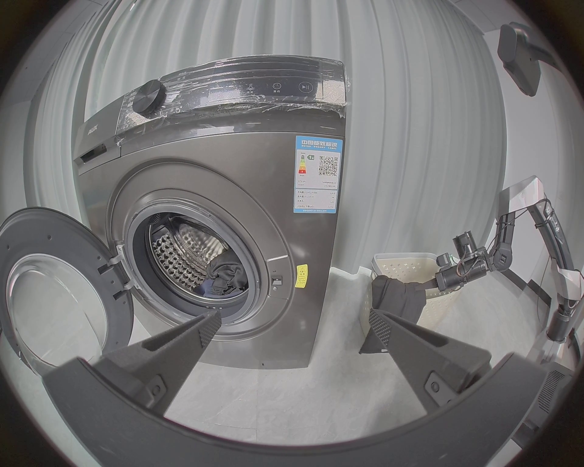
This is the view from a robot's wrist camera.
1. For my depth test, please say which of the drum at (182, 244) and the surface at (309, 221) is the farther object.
drum at (182, 244)
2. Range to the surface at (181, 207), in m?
0.227
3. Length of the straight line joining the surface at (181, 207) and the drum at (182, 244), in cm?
47.2
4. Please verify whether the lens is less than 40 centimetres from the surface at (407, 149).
no
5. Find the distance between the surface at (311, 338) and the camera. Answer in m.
0.386
